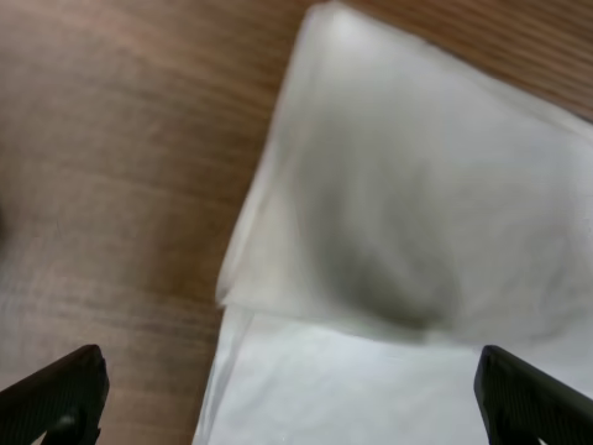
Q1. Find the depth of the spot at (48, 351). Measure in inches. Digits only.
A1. 4.7

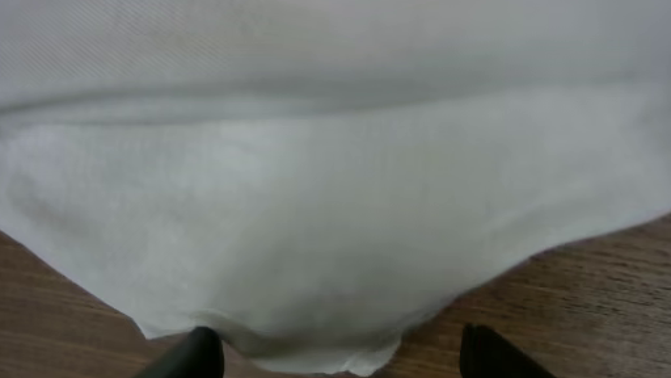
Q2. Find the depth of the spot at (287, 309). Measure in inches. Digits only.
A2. 4.7

